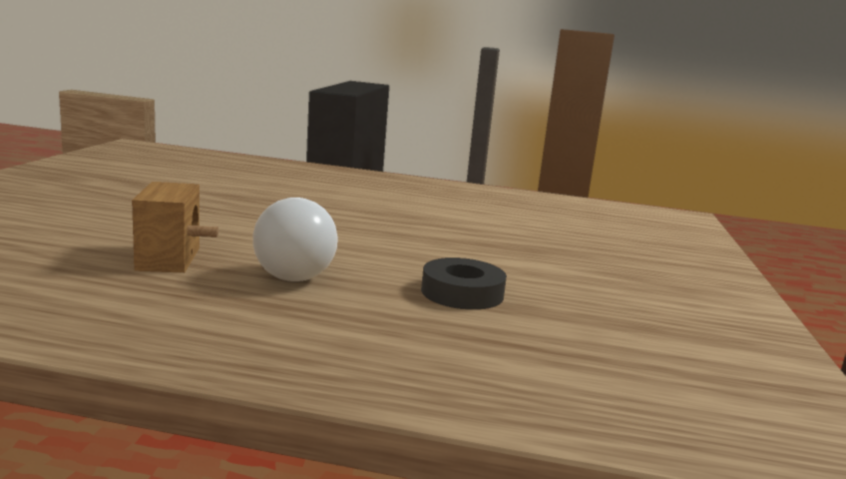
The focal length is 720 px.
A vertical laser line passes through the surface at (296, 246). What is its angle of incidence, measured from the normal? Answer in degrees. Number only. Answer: 82
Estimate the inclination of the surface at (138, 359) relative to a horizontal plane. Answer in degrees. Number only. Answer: 0
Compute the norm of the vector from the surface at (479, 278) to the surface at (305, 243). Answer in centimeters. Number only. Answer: 13.8
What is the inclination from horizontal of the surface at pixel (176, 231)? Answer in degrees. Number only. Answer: 90
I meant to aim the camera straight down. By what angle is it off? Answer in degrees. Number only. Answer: 73
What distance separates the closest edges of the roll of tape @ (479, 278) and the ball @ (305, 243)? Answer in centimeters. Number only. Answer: 7.1
